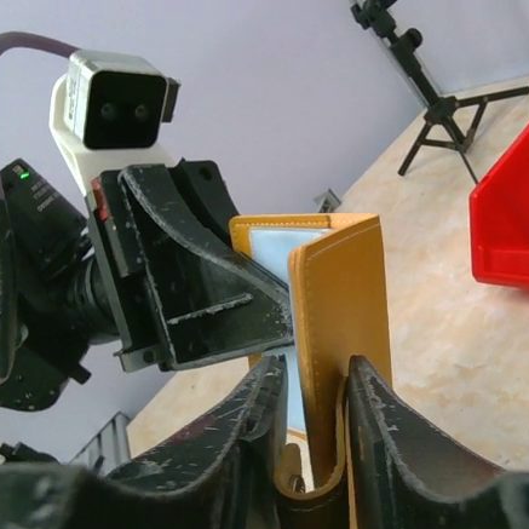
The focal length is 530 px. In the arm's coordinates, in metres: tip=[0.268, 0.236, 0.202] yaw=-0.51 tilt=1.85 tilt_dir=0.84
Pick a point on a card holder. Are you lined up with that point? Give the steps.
Card holder: at (334, 271)
Where the gripper would land if lowered straight down: below the image
Error right in the image ≈ 0.021 m
Error up in the image ≈ 0.005 m
Image right, in the arm's axes = (cos(yaw), sin(yaw)) = (cos(-0.51), sin(-0.51)) = (0.873, -0.488)
Image up, in the arm's axes = (-sin(yaw), cos(yaw)) = (0.488, 0.873)
Move = error right * image right + error up * image up = 0.021 * (0.873, -0.488) + 0.005 * (0.488, 0.873) = (0.021, -0.006) m
Target = tip + move = (0.268, 0.236) + (0.021, -0.006) = (0.289, 0.230) m
Distance to move = sqrt(0.021^2 + (-0.006)^2) = 0.022 m
Lined up (within 0.02 m)? 0.022 >= 0.02, so no
